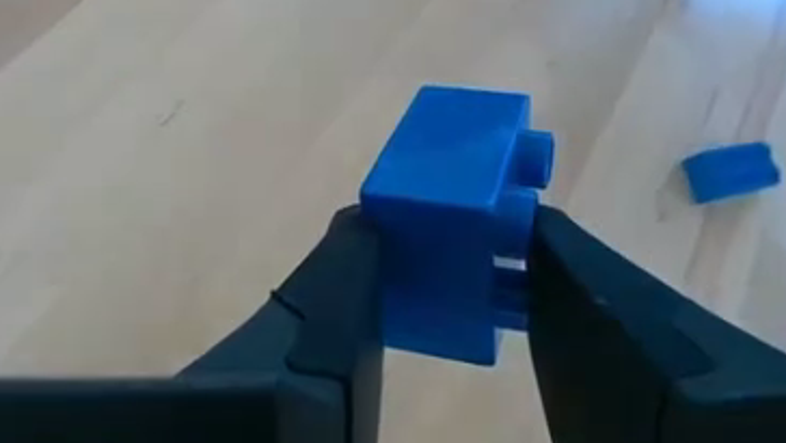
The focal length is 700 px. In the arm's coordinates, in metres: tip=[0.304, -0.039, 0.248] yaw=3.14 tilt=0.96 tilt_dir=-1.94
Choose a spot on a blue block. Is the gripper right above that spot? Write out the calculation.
Blue block: at (461, 167)
Spot straight below the gripper: (448, 250)
Offset right in the image ≈ 0.000 m
Offset up in the image ≈ 0.012 m
Image right, in the arm's axes = (cos(yaw), sin(yaw)) = (cos(3.14), sin(3.14)) = (-1.000, 0.002)
Image up, in the arm's axes = (-sin(yaw), cos(yaw)) = (-0.002, -1.000)
Move = offset right · image right + offset up · image up = 0.000 · (-1.000, 0.002) + 0.012 · (-0.002, -1.000) = (0.000, -0.012) m
New position = tip + move = (0.304, -0.039) + (0.000, -0.012) = (0.304, -0.051) m
Distance to move = √(0.000² + (-0.012)²) = 0.012 m
Lined up (within 0.02 m)? 0.012 < 0.02, so yes
